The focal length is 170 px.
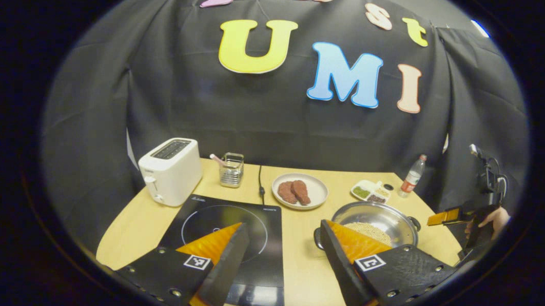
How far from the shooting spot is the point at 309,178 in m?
0.67

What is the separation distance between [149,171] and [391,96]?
109.3 cm

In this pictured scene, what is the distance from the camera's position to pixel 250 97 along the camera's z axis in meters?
0.68

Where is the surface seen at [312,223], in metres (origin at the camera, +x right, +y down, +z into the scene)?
(0.120, 0.253, 0.461)

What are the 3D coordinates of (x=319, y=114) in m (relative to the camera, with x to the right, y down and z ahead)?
(0.216, -0.200, 0.709)

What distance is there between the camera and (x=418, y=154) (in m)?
0.79

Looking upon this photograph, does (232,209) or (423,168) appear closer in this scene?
(232,209)

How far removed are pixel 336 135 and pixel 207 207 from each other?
0.66m

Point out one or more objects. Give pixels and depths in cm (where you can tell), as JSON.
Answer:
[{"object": "cooktop", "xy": [229, 220], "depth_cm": 38.4}, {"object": "glass holder", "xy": [230, 168]}, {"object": "white toaster", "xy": [169, 170], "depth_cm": 39.1}, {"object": "pot", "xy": [386, 217], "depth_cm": 40.3}]

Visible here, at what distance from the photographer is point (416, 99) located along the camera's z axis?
63.1 cm

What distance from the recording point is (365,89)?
643 mm

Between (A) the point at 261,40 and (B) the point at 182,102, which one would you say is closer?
(A) the point at 261,40

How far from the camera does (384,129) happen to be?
733 millimetres

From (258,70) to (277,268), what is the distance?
766mm

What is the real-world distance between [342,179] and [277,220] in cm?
45.0

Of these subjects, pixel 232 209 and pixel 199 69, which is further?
pixel 199 69

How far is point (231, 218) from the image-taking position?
1.298 ft

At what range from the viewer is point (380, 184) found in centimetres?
65.5
